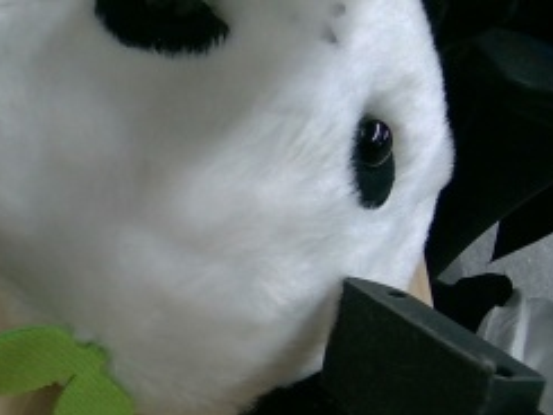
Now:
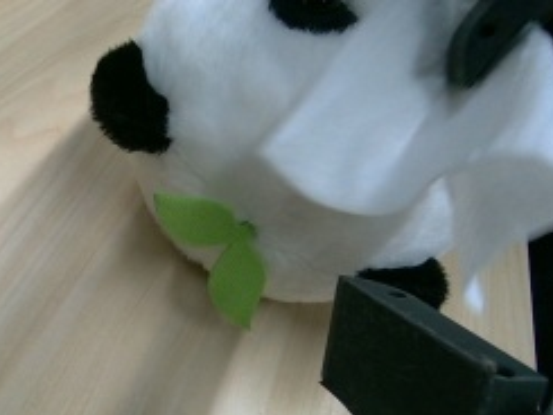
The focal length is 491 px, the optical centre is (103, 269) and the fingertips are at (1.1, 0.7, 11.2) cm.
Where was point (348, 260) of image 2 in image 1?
[245, 386]
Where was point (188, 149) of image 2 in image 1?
out of view
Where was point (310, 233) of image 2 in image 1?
[187, 362]
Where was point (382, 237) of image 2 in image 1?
[290, 360]
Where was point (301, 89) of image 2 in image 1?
[148, 147]
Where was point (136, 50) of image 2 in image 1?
out of view
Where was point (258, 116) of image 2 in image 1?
[88, 190]
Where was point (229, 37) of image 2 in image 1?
[34, 58]
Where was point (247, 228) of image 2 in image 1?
[95, 352]
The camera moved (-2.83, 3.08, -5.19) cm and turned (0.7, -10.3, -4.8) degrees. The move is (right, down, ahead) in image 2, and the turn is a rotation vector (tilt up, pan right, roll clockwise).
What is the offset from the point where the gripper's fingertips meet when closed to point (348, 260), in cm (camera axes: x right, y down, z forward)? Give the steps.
Same point in image 1: (245, 386)
Lens distortion: small
With the camera's turn undone = (245, 386) rotated by (-0.7, 10.3, 4.8) degrees = (336, 417)
Disparity in y = 417 - 260 = 157 px
Pixels from centre = 417 - 269 = 148 px
Depth = (focal length · move down - pixels from centre · move ahead) / disparity = (491 · 3.08 - 148 · (-5.19)) / 157 = (1512.28 - (-768.12)) / 157 = 2280.4 / 157 = 14.5 cm
Right of the camera = (x - centre x) · depth / focal length = (348 - 103) · 14.5 / 491 = 7.2 cm
Down from the camera = (y - centre y) · depth / focal length = (260 - 269) · 14.5 / 491 = -0.3 cm
Offset = (right, down, depth) - fingertips = (7.2, -0.3, 14.5) - (1.1, 0.7, 11.2) = (6.1, -1.0, 3.3) cm
Between the fingers? no
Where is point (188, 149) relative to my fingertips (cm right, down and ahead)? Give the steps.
Same point in image 1: out of view, so can't triangulate
Estimated depth ≈ 14.8 cm
Right of the camera = (x - centre x) · depth / focal length = (188 - 103) · 14.8 / 491 = 2.6 cm
Down from the camera = (y - centre y) · depth / focal length = (149 - 269) · 14.8 / 491 = -3.6 cm
Offset = (right, down, depth) - fingertips = (2.6, -3.6, 14.8) - (1.1, 0.7, 11.2) = (1.5, -4.3, 3.6) cm
Between the fingers? no
